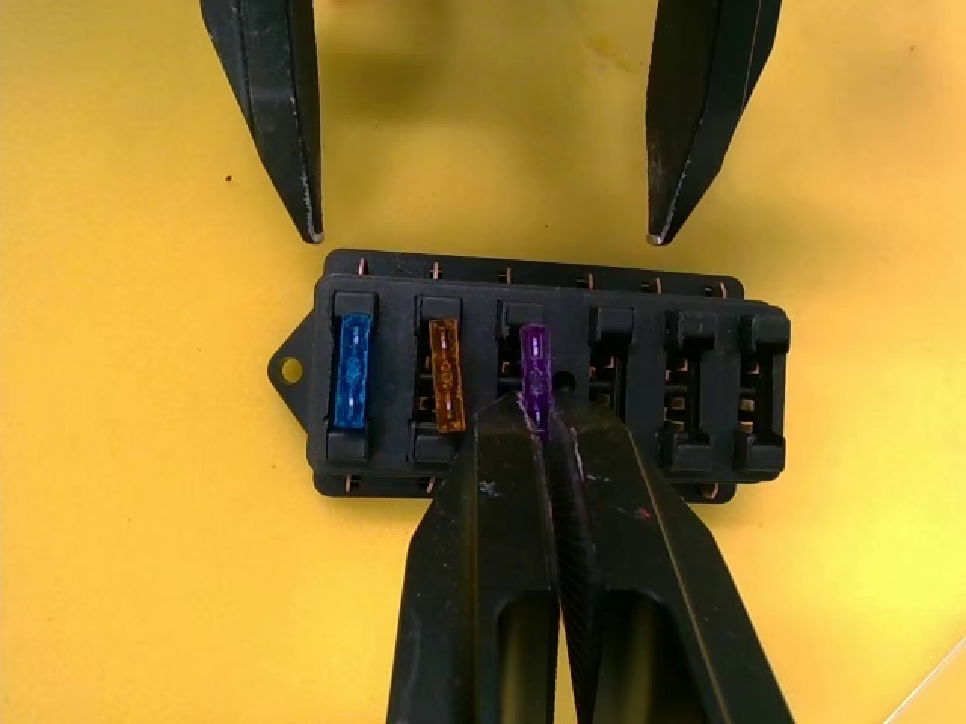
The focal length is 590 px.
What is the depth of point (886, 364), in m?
0.153
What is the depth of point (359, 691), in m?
0.125
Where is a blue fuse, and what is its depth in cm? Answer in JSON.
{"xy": [353, 371], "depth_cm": 10.2}
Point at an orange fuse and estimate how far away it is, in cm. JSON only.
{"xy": [443, 374], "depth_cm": 10.2}
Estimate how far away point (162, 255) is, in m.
0.124
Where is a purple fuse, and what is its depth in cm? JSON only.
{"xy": [535, 352], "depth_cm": 10.8}
